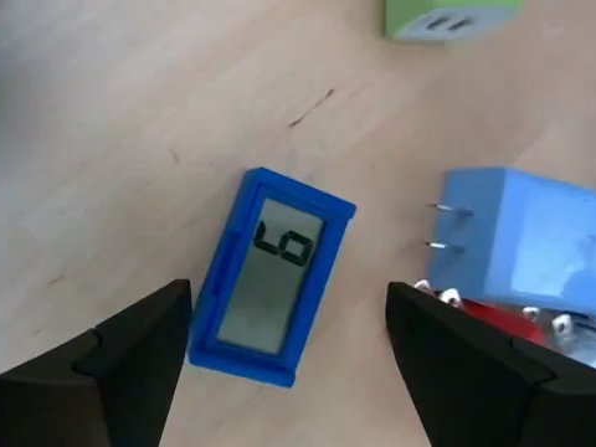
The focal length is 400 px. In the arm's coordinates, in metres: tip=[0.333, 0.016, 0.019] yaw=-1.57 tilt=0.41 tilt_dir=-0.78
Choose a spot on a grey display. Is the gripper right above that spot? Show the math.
Grey display: at (271, 273)
Going straight down, the gripper lands at: (263, 284)
Offset right in the picture ≈ 0.003 m
Offset up in the picture ≈ 0.004 m
Picture right, in the arm's axes = (cos(yaw), sin(yaw)) = (cos(-1.57), sin(-1.57)) = (0.001, -1.000)
Picture up, in the arm's axes = (-sin(yaw), cos(yaw)) = (1.000, 0.001)
Move = offset right × picture right + offset up × picture up = 0.003 × (0.001, -1.000) + 0.004 × (1.000, 0.001) = (0.004, -0.003) m
Target = tip + move = (0.333, 0.016) + (0.004, -0.003) = (0.337, 0.013) m
Distance to move = √(0.004² + (-0.003)²) = 0.005 m
Lined up (within 0.02 m)? 0.005 < 0.02, so yes
